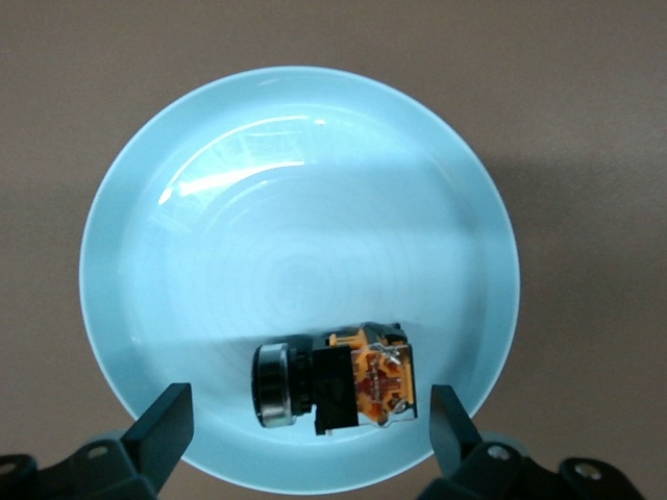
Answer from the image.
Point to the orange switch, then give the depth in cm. (x=339, y=380), 16.5 cm
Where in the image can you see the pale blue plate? (x=262, y=188)
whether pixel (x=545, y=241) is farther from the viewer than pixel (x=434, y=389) Yes
